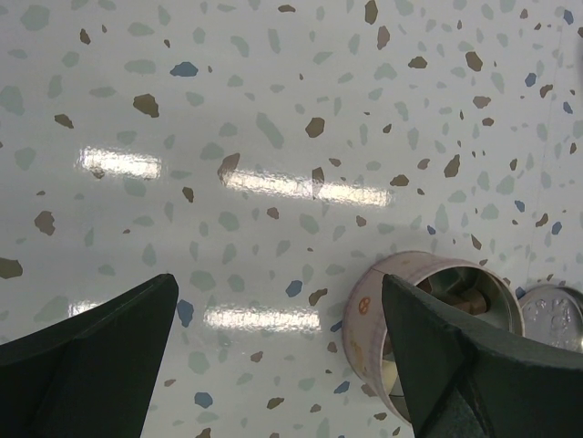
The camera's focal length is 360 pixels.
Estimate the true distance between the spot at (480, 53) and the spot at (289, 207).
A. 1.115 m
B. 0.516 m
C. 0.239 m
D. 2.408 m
C.
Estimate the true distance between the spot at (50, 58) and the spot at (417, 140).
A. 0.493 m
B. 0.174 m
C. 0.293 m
C.
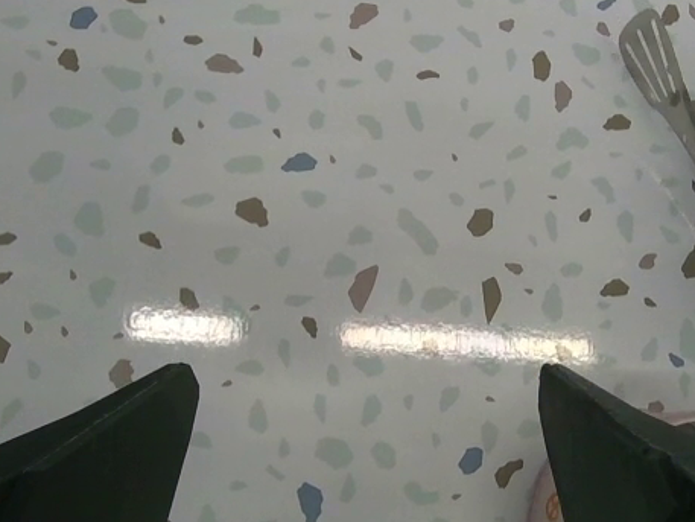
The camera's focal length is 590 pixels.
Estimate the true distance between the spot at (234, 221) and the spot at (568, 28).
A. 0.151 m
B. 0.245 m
B.
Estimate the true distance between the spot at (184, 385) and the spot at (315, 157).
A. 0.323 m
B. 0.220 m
B.
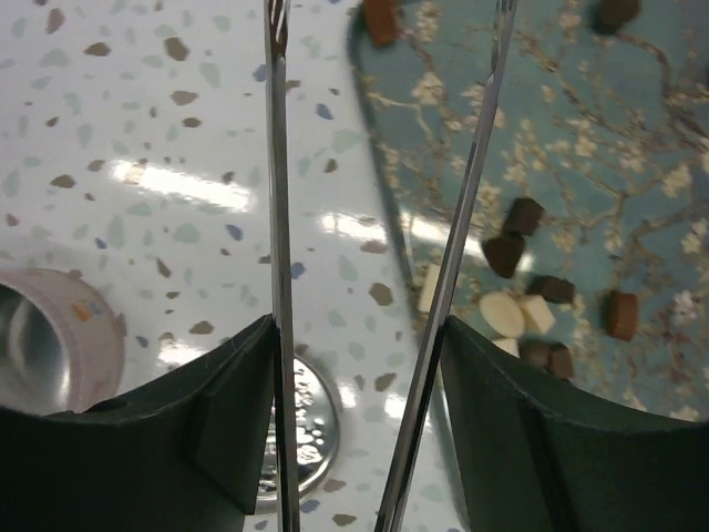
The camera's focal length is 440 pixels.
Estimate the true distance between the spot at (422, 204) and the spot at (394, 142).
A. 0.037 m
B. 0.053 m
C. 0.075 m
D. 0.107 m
B.
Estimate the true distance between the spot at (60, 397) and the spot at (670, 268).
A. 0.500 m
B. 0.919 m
A.
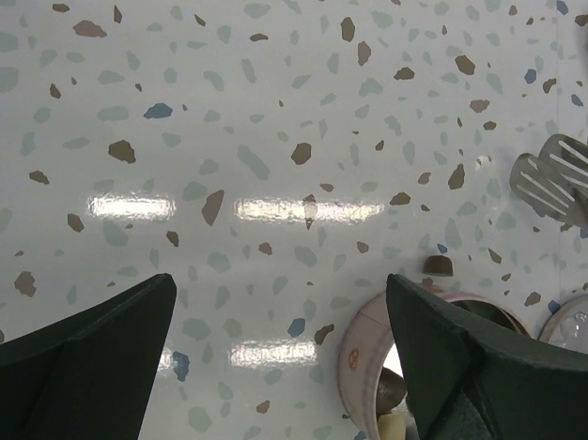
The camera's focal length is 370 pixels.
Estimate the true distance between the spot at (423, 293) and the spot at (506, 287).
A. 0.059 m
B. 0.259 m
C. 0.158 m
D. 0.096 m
B.
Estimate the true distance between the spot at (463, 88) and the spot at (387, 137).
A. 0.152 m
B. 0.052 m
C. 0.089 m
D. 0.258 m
C.
